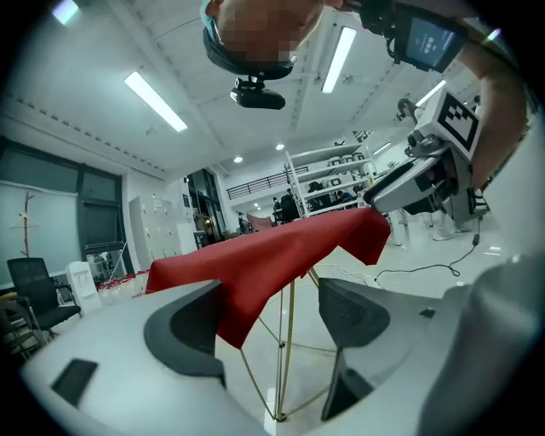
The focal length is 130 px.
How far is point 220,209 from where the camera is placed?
630.2 cm

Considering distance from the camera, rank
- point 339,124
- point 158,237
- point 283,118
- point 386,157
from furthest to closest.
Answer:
point 386,157 > point 339,124 > point 283,118 > point 158,237

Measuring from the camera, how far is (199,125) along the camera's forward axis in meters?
1.90

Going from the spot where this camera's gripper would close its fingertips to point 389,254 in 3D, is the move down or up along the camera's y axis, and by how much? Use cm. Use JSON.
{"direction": "down", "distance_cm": 40.8}

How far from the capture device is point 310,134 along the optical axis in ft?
10.18

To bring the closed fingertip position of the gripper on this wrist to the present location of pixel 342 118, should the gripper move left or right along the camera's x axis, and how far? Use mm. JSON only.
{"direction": "right", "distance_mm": 2054}

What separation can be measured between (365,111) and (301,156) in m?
2.46

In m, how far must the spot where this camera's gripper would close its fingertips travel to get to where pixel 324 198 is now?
3.43

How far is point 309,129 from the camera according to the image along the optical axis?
308.9cm

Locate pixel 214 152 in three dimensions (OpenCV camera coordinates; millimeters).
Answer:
(-1553, -1685, 3064)

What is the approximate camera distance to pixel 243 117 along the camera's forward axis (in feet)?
7.59

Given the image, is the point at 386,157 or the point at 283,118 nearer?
the point at 283,118

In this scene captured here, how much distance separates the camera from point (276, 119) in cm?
263.9

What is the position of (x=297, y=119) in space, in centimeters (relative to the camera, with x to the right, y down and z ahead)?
(59.8, -227.4, 258.9)

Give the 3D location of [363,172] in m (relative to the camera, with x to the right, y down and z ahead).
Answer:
(2.333, -1.113, 2.803)

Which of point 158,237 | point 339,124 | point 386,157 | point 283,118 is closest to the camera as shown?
point 158,237

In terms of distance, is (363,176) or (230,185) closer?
(363,176)

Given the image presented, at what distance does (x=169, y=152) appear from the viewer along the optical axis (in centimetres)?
239.7

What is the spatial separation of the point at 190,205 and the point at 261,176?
341.5cm

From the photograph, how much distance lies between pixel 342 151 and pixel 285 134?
1.53 metres

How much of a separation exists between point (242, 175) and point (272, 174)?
1.46 meters

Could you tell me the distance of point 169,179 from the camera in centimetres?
309.0

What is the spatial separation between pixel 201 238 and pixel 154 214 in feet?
7.41

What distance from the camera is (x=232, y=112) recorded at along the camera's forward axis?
209.0 centimetres

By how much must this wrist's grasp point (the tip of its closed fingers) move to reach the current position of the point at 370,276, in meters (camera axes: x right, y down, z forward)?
(0.920, 0.524, 0.870)

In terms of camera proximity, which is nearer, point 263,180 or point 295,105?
point 295,105

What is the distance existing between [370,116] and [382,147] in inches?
100.07
